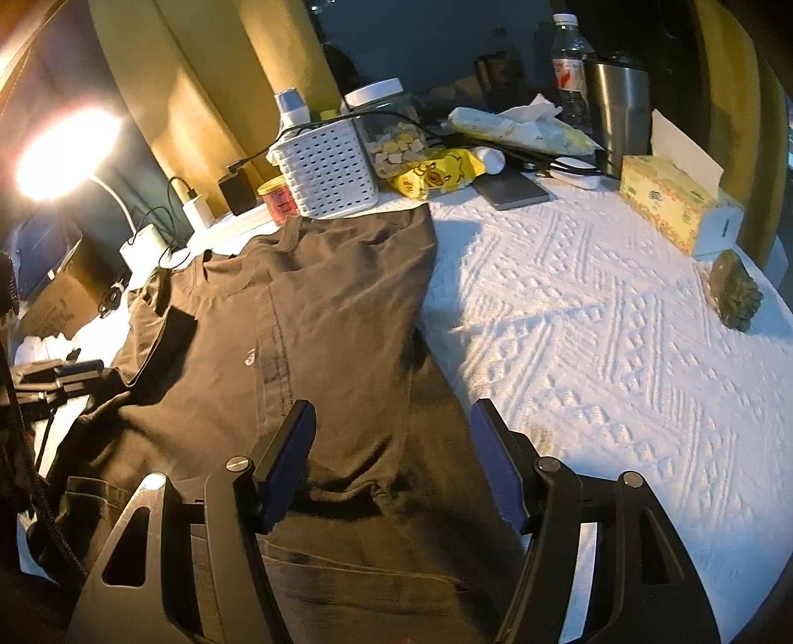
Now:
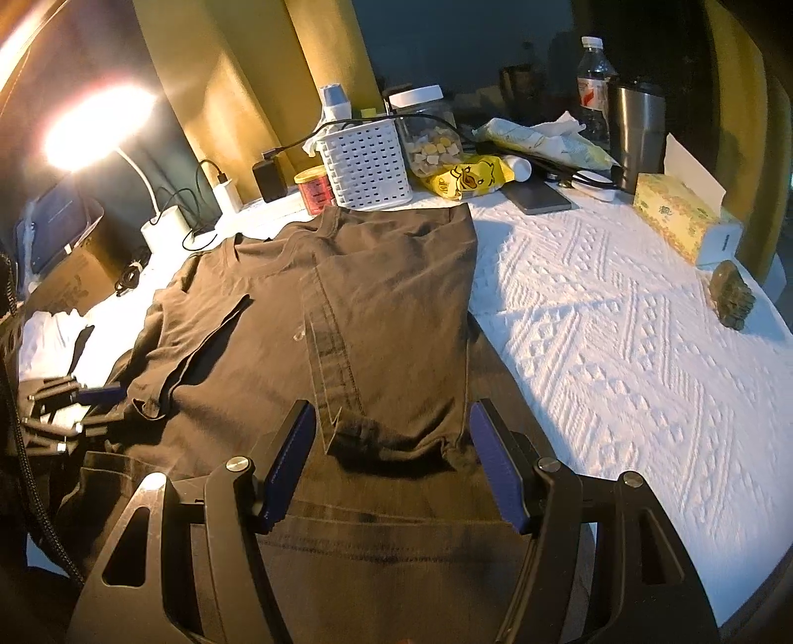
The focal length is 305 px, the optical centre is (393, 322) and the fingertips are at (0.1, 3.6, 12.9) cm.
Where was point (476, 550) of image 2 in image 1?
[407, 603]
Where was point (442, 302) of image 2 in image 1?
[388, 320]
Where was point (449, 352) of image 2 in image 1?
[390, 379]
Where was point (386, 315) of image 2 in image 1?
[329, 337]
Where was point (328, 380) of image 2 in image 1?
[270, 410]
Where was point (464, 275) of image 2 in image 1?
[414, 286]
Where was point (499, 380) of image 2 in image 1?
[442, 413]
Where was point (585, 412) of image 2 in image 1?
[549, 449]
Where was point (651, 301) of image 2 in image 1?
[640, 303]
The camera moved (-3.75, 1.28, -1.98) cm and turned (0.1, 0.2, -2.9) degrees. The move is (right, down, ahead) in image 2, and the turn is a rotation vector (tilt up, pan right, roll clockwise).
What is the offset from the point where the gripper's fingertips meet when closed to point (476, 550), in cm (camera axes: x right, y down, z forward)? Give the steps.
Match in image 1: (407, 603)
Lens distortion: too large to triangulate
Depth by eye ≈ 10.3 cm
Right of the camera ≈ 3.7 cm
Down from the camera ≈ 10.0 cm
From the fingertips = (right, down, depth) − fingertips = (3.7, 10.0, 10.3) − (0.1, 3.6, 12.9) = (3.6, 6.4, -2.6) cm
Is that point where the fingertips would close? no
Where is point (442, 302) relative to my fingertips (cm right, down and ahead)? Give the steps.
Match in image 1: (388, 320)
Lens distortion: small
With the camera's turn undone = (388, 320) rotated by (-0.1, -0.2, 2.9) degrees = (387, 320)
Parallax in x = 387 − 442 = -55 px
Pixels from centre = 387 − 393 = -6 px
Depth = (focal length × move right − pixels from centre × move ahead) ÷ parallax = (305 × (-3.75) − (-6) × (-1.98)) ÷ (-55) = (-1143.75 − 11.88) ÷ (-55) = -1155.63 ÷ (-55) = 21.0 cm
Right of the camera = (x − centre x) × depth ÷ focal length = (442 − 393) × 21.0 ÷ 305 = 3.4 cm
Down from the camera = (y − centre y) × depth ÷ focal length = (302 − 322) × 21.0 ÷ 305 = -1.4 cm
From the fingertips = (right, down, depth) − fingertips = (3.4, -1.4, 21.0) − (0.1, 3.6, 12.9) = (3.3, -5.0, 8.1) cm
Is that point where the fingertips would close? no
